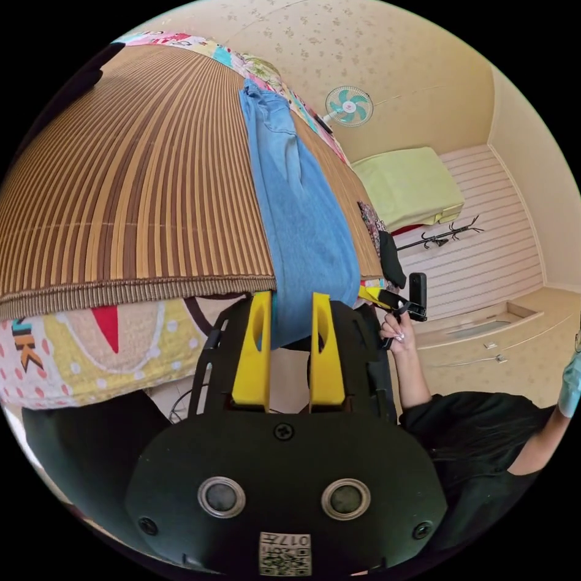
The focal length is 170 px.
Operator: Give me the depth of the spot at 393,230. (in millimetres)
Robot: Approximately 1741 mm.
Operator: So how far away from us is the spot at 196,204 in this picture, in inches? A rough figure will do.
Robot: Its depth is about 5 in.
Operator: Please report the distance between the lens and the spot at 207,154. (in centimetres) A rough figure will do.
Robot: Estimated at 15 cm.
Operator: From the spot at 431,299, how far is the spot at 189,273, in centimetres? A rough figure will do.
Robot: Somewhere around 248 cm.
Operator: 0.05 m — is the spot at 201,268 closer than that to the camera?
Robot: No.
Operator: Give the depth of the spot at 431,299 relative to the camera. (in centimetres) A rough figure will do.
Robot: Its depth is about 175 cm.
